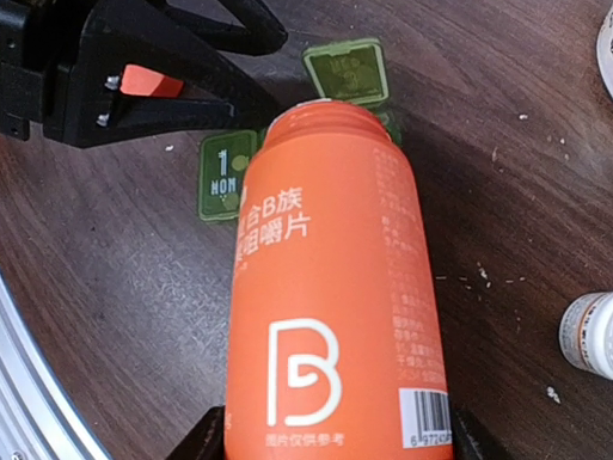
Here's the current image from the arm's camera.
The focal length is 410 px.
Give me the depth of the surface at (325, 374).
7.0 cm
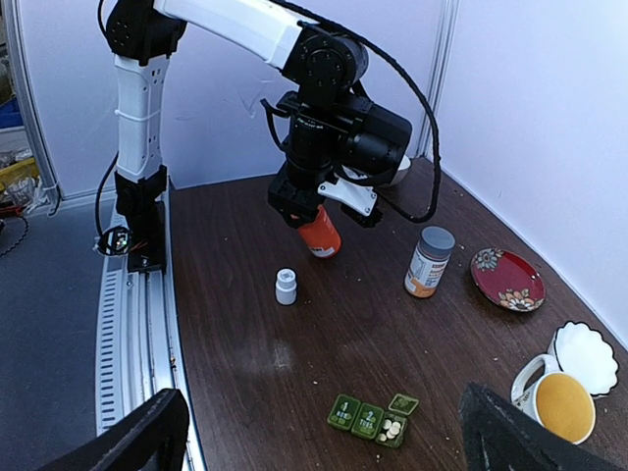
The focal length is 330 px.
Give me the depth of the surface at (439, 66).
80.4 cm
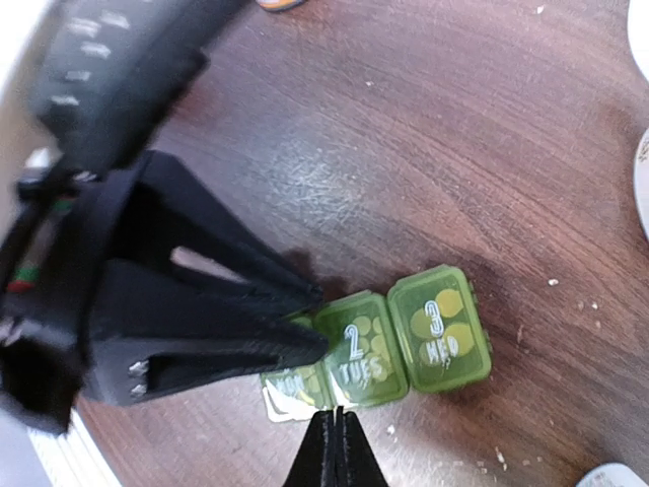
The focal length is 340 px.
Give me the depth of the surface at (208, 400).
16.4 cm
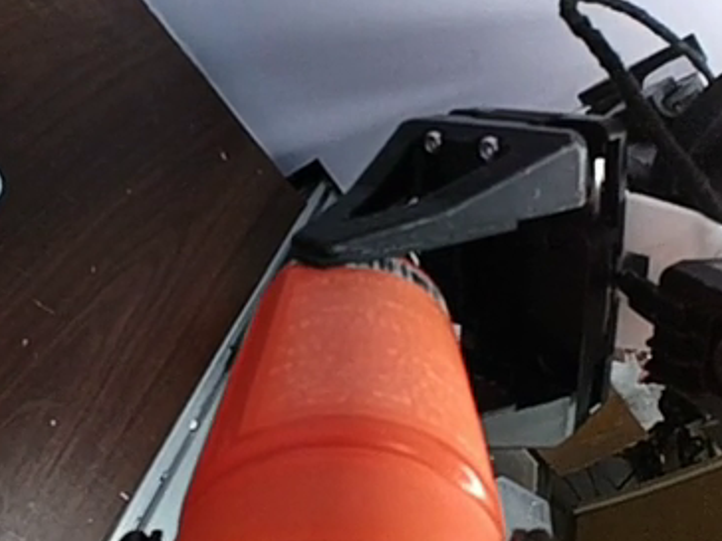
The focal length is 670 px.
Give me the depth of the surface at (112, 434).
42.0 cm
